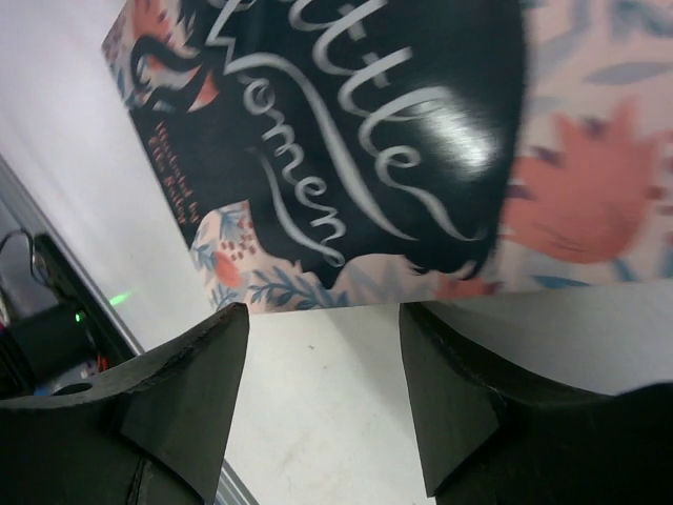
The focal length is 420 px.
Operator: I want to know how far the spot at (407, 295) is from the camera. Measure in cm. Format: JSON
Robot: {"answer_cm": 12.4}
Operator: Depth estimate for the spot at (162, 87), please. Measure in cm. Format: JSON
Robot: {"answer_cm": 16.3}
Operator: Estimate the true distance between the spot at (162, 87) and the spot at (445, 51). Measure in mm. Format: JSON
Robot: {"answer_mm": 119}
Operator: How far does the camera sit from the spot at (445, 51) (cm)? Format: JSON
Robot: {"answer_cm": 9.2}
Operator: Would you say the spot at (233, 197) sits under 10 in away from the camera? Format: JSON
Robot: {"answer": true}
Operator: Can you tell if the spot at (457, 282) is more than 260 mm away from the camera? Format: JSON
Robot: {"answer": false}
